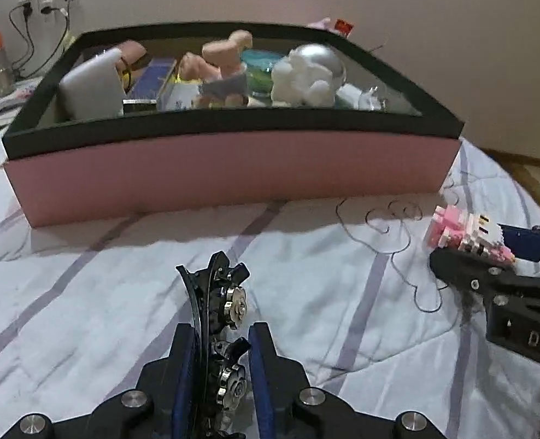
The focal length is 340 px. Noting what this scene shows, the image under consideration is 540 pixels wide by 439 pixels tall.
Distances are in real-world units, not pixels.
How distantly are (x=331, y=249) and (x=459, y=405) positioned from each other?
10.3 cm

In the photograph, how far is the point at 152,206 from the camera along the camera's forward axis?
17.4cm

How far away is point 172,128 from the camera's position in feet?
0.488

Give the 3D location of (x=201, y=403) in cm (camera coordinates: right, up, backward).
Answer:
(-2.1, -5.9, -9.5)

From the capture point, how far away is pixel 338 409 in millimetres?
73

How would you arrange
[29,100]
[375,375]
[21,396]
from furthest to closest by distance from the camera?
[29,100] → [375,375] → [21,396]

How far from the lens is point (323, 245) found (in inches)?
6.88

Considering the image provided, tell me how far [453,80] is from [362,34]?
2.181 feet

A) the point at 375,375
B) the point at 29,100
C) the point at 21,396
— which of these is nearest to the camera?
the point at 21,396

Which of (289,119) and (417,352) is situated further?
(289,119)

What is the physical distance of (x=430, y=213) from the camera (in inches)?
8.31

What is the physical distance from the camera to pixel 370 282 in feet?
0.530

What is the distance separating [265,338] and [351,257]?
3.28 inches

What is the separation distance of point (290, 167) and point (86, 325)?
0.425ft

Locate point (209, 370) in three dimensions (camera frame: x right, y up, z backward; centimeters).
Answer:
(-1.9, -5.0, -10.3)

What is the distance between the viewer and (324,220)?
0.620ft

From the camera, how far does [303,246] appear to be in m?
0.173

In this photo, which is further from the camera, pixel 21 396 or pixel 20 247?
pixel 20 247

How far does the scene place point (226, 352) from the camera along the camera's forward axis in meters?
0.110

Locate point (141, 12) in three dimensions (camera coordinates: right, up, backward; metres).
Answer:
(-0.434, 0.778, -1.006)

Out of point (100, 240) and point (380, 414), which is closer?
point (380, 414)

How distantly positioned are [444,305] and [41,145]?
21.7 cm

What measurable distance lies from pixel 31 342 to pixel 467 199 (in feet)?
0.954
